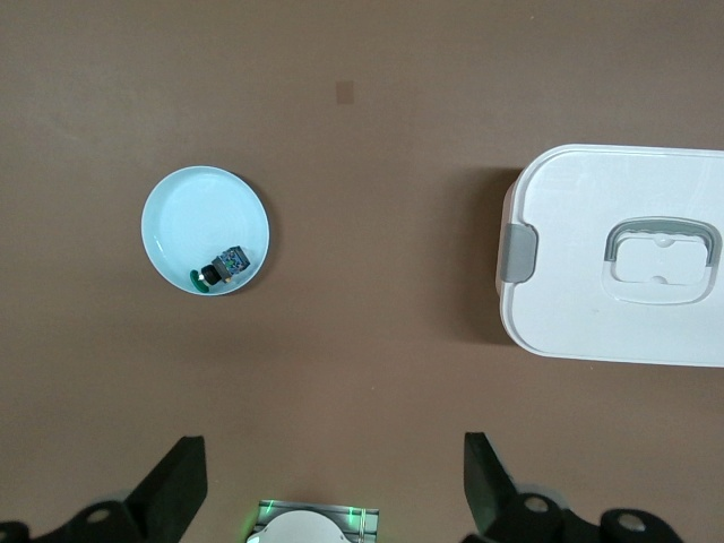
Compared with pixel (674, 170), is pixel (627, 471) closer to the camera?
No
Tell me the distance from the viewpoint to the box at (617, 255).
47.3 cm
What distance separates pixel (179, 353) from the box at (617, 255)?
61.6 cm
